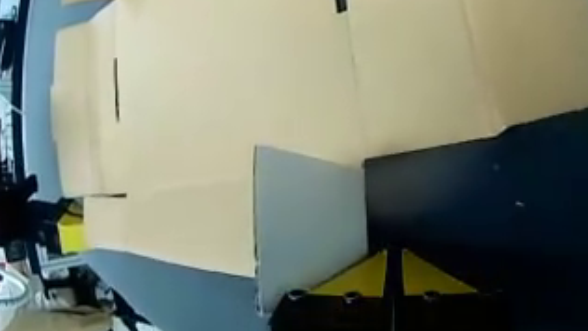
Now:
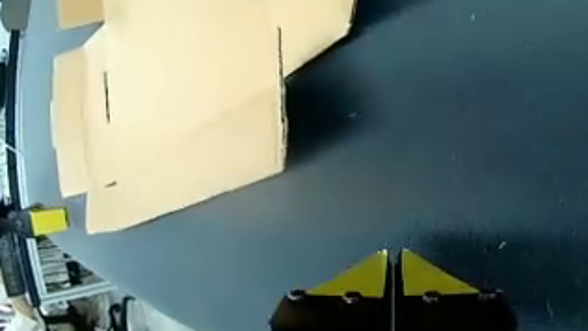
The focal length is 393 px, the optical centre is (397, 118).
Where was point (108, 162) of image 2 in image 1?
[116, 167]
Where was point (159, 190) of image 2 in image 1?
[183, 228]
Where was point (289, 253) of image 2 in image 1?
out of view
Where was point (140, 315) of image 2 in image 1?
hidden
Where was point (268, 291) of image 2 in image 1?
out of view
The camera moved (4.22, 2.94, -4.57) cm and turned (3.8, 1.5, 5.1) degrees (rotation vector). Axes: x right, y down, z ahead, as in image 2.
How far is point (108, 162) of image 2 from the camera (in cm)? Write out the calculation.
Same point in image 1: (116, 167)
Lens distortion: too large to triangulate
Estimated depth ≈ 25.1 cm
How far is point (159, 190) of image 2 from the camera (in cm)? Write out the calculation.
Same point in image 1: (183, 228)
Lens distortion: too large to triangulate
Estimated depth ≈ 20.4 cm
